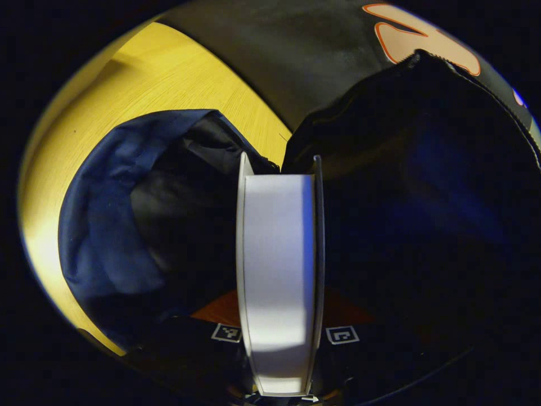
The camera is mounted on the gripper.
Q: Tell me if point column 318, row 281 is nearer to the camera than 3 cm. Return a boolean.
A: False
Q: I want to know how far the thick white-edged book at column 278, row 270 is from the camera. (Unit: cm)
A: It's about 6.7 cm away.
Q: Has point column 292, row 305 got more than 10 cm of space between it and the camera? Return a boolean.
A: False
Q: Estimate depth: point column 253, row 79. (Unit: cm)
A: Maybe 31.5 cm.
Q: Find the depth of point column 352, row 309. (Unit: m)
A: That's 0.076 m.
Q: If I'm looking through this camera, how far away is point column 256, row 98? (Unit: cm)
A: Roughly 34.9 cm.
